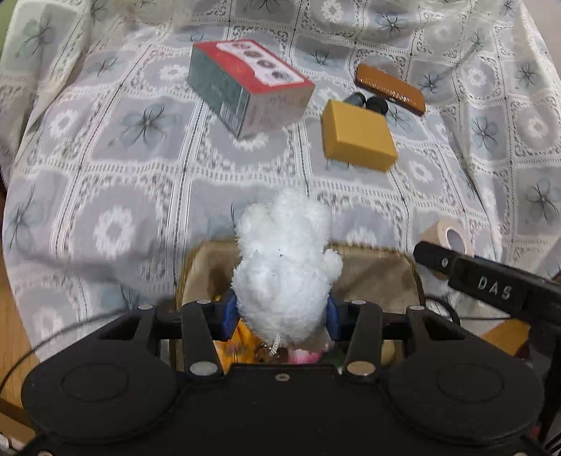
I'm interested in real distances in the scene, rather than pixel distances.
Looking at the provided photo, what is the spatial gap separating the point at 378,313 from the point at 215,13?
1.699 feet

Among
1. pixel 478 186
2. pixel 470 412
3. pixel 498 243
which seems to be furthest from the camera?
pixel 478 186

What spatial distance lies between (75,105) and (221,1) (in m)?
0.304

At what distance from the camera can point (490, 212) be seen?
1.094 ft

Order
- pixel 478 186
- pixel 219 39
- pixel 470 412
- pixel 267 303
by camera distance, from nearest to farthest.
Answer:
1. pixel 470 412
2. pixel 267 303
3. pixel 478 186
4. pixel 219 39

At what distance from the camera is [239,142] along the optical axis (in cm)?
27.3

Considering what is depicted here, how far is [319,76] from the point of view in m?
0.396

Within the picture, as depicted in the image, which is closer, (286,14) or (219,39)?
(286,14)

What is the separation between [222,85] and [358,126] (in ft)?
0.532

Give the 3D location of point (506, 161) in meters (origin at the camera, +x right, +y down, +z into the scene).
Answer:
(0.379, -0.112, 0.320)

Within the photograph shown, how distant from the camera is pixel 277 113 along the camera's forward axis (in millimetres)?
274

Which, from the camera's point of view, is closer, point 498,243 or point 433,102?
point 498,243

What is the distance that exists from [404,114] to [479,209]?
20.8cm

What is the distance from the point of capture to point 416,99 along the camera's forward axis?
1.391 feet

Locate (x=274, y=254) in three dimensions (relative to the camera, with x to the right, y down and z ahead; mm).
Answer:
(-3, 14, 136)

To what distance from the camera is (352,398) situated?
0.158ft

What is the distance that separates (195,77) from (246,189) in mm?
175

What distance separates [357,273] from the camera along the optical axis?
26.4 centimetres

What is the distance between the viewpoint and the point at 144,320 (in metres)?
0.080

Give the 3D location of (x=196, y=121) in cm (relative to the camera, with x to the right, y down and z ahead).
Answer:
(-9.4, -11.9, 27.2)

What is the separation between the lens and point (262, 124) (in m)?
0.274

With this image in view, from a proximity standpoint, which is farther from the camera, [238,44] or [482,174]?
[482,174]

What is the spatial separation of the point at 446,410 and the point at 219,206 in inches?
8.54
